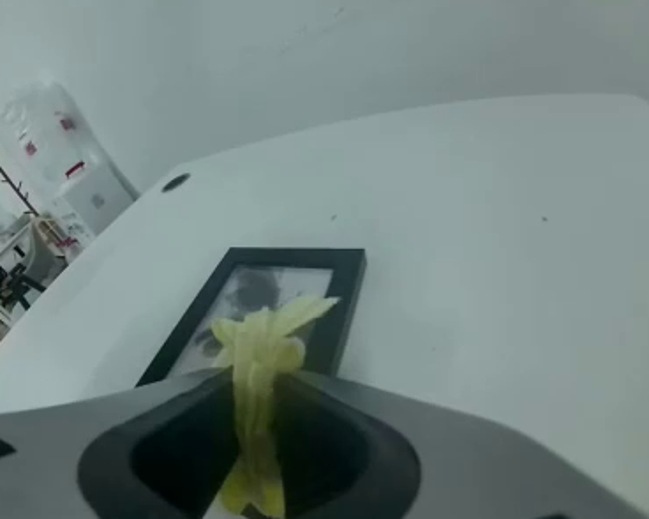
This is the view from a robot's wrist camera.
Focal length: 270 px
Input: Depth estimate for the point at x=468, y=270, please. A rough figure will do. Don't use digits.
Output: One hundred sixty-four millimetres
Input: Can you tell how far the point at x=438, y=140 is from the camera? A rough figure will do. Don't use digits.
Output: Two hundred eighty-two millimetres
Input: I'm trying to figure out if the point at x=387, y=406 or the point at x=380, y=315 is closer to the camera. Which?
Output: The point at x=387, y=406
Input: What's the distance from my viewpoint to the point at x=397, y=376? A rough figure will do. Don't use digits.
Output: One hundred thirty-three millimetres
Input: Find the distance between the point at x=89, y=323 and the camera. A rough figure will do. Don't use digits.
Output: Two hundred twenty millimetres
